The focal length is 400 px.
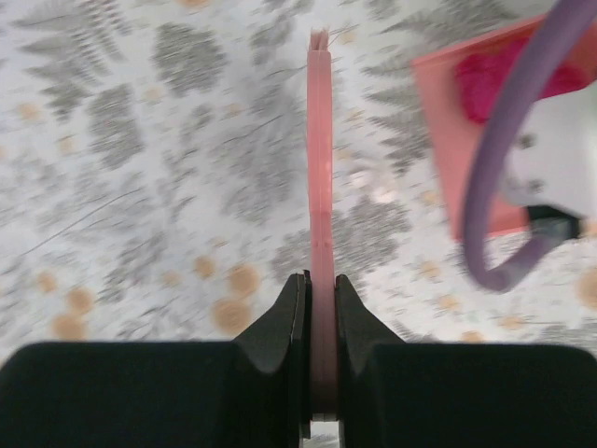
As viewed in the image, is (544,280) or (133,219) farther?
(133,219)

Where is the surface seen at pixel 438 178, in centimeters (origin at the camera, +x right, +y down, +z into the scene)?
(11.4, -3.6, 31.6)

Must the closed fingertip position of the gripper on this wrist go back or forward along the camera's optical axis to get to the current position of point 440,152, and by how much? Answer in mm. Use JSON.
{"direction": "forward", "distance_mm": 162}

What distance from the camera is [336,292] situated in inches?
4.64

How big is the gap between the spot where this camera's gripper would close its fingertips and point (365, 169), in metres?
0.195

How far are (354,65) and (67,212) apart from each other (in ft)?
0.977

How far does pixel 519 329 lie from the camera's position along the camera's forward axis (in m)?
0.333

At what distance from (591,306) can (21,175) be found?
1.725ft

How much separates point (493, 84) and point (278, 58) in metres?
0.164

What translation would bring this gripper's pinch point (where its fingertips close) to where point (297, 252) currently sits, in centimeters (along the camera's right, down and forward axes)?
(-1.0, 0.5, 20.9)

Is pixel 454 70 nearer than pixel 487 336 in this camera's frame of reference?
Yes

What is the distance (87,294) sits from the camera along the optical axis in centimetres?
41.7

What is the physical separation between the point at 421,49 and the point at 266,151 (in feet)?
0.476

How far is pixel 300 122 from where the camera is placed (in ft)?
1.077

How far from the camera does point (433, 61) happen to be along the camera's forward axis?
0.295m

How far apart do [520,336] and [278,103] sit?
287mm

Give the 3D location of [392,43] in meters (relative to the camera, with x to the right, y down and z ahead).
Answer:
(0.071, -0.136, 0.298)

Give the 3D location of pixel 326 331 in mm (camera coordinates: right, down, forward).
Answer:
(8, 29, 106)

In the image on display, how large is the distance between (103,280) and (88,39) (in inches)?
8.62

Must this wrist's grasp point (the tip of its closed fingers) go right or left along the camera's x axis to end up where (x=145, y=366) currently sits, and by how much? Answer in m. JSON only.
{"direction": "left", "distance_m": 0.022}

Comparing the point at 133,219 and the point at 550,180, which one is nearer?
the point at 550,180

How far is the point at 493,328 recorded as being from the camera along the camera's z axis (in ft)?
1.107

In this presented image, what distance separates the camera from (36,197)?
1.311 ft

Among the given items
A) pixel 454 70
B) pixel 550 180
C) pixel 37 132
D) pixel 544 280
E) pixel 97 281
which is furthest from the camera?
pixel 97 281

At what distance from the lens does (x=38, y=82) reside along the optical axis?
0.368 m

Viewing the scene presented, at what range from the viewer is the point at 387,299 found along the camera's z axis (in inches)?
13.84

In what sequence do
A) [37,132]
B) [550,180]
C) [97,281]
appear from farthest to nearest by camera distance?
[97,281] → [37,132] → [550,180]
